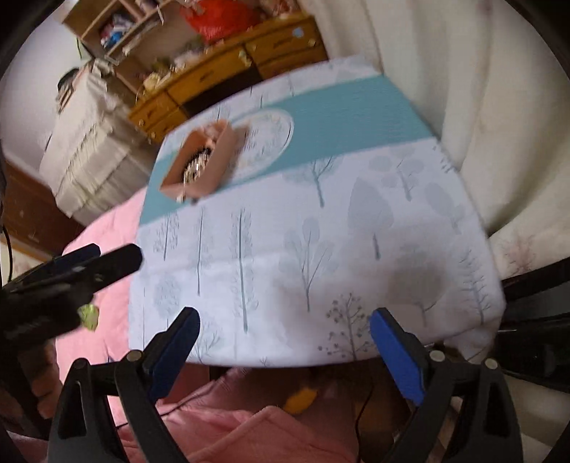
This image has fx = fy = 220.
1. What distance is the spot at [455, 150] from the camera at? No need to be exact.
23 cm
2. I need to know if the spot at [166, 156] is closer than 30 cm to the camera. Reply YES or NO.
NO
3. what's the real distance the spot at [172, 229] to the spot at [166, 156]
No need to be exact.
29 cm
